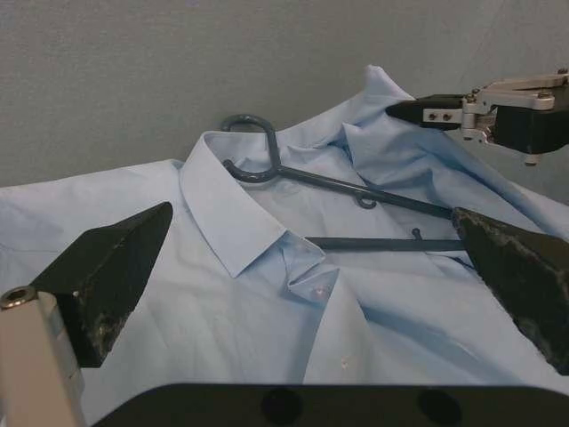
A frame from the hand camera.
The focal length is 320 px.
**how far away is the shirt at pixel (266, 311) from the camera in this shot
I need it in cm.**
20.7

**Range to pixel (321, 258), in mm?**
215

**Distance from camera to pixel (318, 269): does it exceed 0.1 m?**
yep

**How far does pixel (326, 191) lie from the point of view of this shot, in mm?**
323

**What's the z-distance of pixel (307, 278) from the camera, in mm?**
212

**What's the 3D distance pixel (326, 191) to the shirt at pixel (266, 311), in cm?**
15.4

